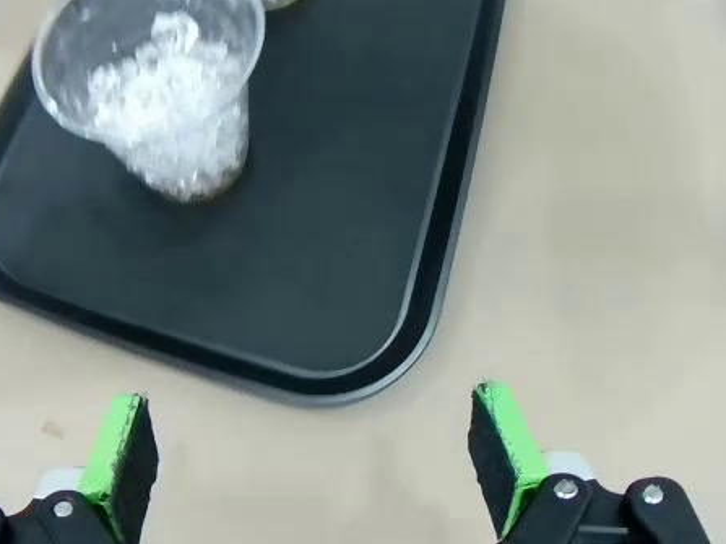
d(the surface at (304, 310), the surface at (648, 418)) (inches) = 7.4
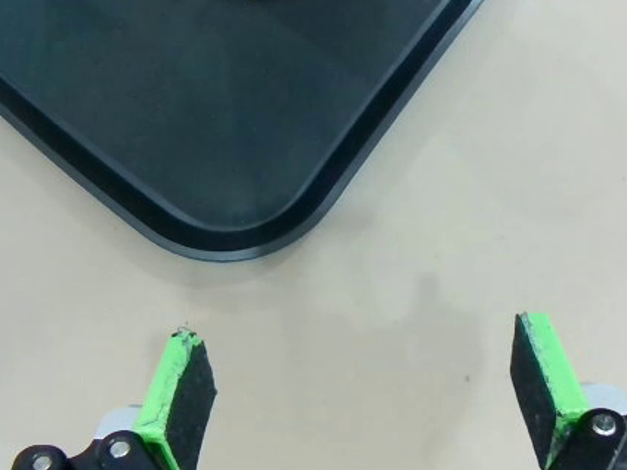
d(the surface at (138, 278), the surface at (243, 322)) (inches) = 2.1
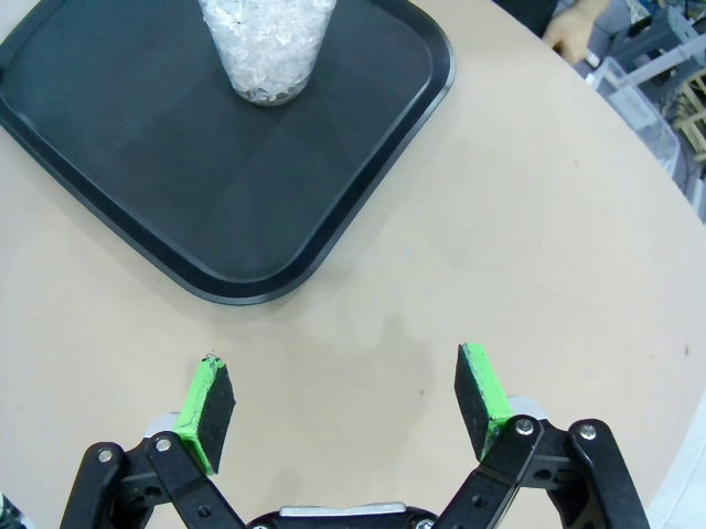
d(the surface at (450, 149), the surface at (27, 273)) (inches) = 12.5
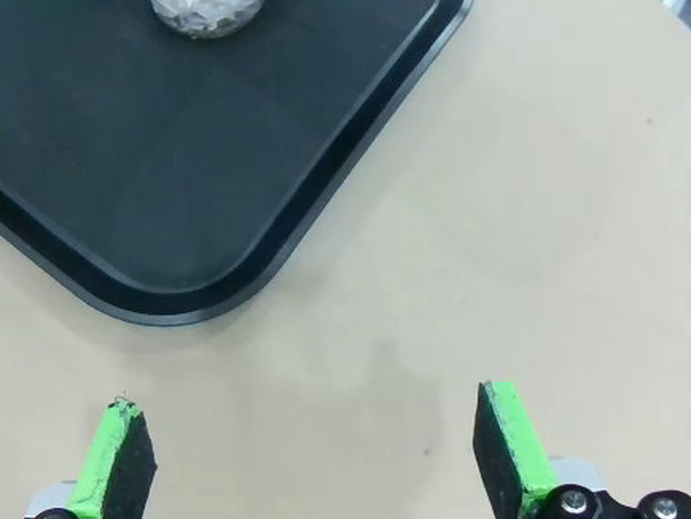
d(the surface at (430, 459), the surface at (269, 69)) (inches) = 7.7
